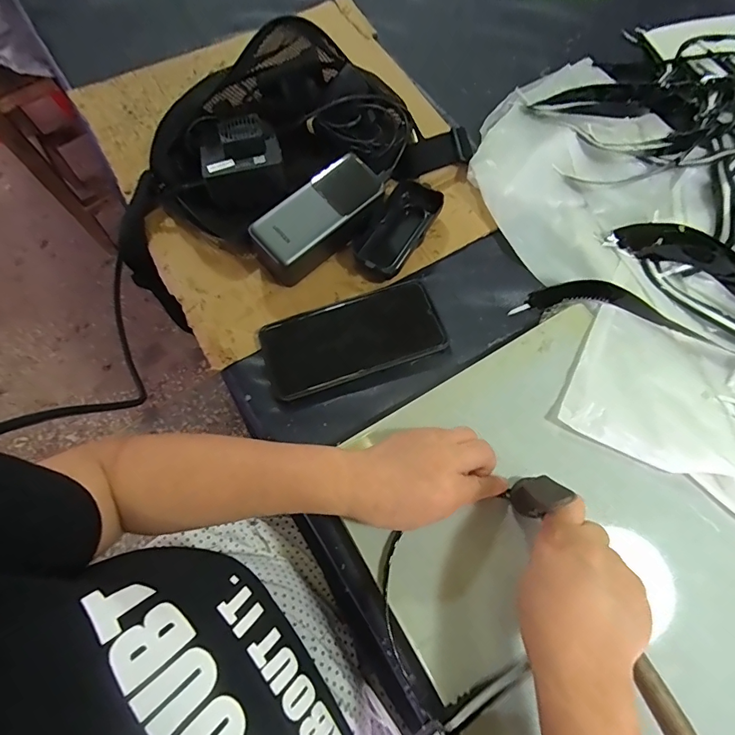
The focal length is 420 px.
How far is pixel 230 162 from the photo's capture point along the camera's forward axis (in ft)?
1.344

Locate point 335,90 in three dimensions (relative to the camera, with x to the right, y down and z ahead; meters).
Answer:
(-0.033, -0.288, 0.440)

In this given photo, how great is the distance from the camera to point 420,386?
384 millimetres

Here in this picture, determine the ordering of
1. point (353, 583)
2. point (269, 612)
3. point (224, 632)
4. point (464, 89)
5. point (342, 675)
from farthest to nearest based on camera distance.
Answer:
1. point (464, 89)
2. point (342, 675)
3. point (353, 583)
4. point (269, 612)
5. point (224, 632)

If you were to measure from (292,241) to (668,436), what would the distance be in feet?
1.157

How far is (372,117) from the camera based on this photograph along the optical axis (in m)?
0.469

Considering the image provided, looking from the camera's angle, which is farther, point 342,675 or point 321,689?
point 342,675

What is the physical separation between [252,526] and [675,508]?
388 mm

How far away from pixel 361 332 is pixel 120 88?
0.443 meters

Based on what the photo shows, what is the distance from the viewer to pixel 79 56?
24.41 inches

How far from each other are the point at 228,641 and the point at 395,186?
399mm

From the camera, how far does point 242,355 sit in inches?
15.66

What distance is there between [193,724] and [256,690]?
0.038 meters

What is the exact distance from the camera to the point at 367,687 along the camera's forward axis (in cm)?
39.7

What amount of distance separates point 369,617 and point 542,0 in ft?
2.555

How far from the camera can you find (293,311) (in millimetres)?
402

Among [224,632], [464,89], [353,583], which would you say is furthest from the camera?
[464,89]

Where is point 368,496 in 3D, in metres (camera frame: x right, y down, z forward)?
(0.001, 0.085, 0.280)

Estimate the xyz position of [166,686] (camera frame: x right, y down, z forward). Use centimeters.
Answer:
(-9.3, 14.8, 19.6)

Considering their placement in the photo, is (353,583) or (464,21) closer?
(353,583)

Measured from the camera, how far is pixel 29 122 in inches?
52.07

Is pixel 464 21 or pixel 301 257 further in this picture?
pixel 464 21

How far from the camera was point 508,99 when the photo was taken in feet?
1.664
